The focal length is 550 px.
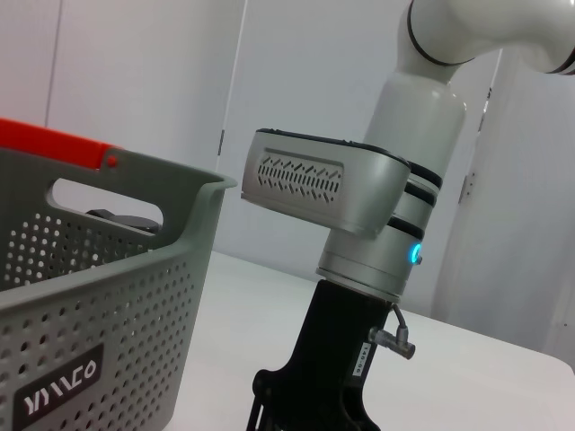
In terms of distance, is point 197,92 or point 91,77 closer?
point 91,77

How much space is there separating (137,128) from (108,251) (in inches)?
10.83

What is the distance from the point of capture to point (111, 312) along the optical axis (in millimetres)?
279

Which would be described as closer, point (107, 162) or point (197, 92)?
point (107, 162)

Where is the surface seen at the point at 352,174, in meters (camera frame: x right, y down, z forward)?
(0.040, -0.025, 0.307)

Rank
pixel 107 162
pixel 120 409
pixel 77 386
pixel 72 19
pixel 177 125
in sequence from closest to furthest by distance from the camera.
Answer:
pixel 77 386 → pixel 120 409 → pixel 107 162 → pixel 72 19 → pixel 177 125

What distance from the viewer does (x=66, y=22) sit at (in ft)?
1.785

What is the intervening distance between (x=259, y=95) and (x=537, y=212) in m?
0.463

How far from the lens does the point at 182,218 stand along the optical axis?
1.400 feet

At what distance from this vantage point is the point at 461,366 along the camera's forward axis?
65.0 centimetres

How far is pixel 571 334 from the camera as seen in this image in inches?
57.99

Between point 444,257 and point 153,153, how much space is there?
463mm

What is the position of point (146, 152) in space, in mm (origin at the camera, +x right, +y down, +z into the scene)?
(-178, -88, 723)

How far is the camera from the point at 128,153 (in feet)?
1.448

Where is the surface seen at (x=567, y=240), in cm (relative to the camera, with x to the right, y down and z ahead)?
(43.5, 3.2, 84.4)

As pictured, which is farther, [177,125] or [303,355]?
[177,125]

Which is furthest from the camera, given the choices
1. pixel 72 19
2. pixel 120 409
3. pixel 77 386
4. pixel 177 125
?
pixel 177 125

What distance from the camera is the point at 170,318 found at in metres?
0.350

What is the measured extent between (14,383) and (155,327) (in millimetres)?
111

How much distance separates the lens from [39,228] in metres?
0.470

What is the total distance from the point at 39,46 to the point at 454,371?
552 mm

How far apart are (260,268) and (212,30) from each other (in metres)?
0.368

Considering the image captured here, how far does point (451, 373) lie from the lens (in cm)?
62.6
